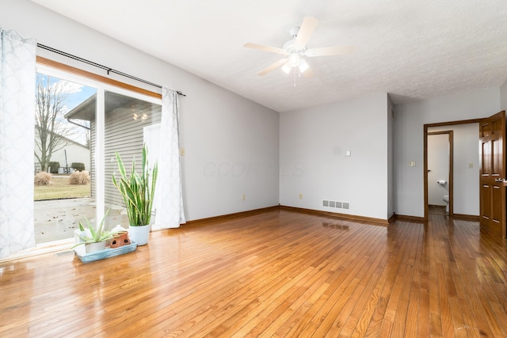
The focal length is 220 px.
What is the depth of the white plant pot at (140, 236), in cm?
293.2
